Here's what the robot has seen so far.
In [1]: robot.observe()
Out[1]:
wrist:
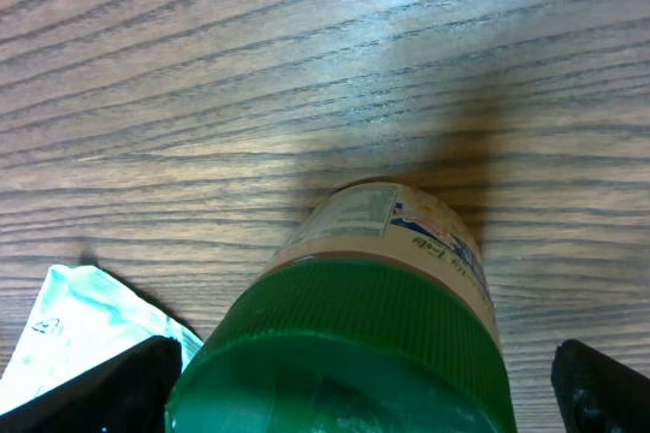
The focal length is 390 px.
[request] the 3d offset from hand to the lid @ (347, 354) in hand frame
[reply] 0.003 m to the left, 0.023 m up and 0.023 m back, relative to the hand.
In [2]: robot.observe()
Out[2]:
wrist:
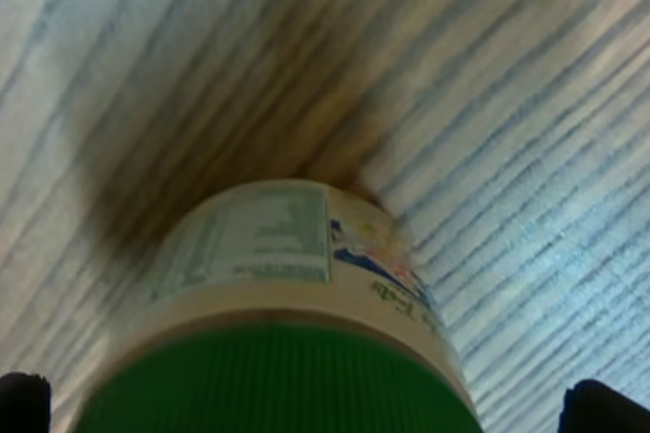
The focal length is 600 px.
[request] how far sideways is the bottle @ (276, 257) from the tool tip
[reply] It comes to 0.005 m to the left.
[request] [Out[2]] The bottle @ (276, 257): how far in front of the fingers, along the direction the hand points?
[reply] 0.014 m from the fingertips.
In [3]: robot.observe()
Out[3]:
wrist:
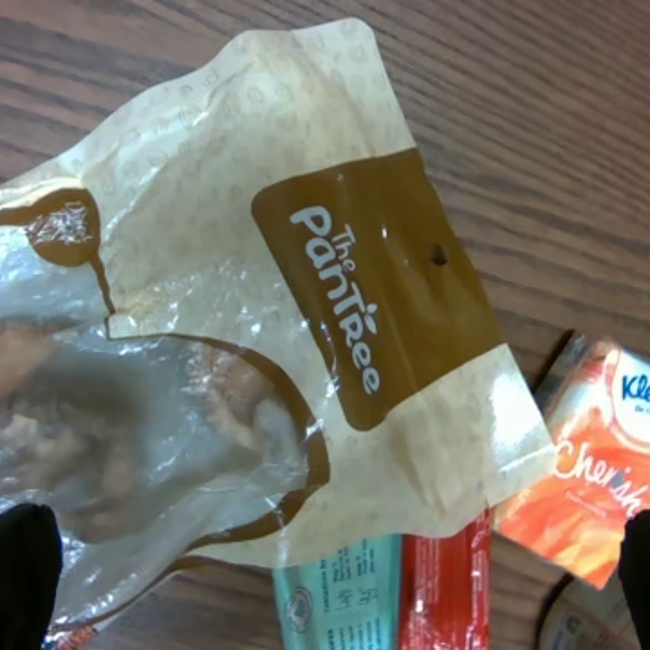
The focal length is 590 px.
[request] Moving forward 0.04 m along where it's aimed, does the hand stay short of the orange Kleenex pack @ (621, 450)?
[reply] yes
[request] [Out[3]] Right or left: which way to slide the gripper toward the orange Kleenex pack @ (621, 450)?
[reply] Going by the photo, right.
